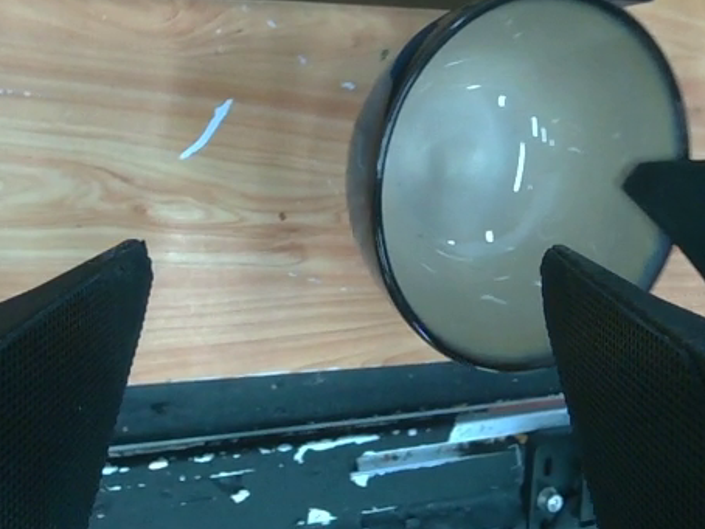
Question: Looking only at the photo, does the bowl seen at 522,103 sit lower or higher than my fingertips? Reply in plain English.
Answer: In the photo, the bowl seen at 522,103 appears higher than the fingertips.

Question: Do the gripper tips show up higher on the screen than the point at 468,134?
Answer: No.

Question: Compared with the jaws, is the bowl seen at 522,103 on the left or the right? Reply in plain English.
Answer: Confirmed: right.

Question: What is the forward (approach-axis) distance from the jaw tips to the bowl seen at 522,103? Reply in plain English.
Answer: The bowl seen at 522,103 is 9.8 centimeters ahead.

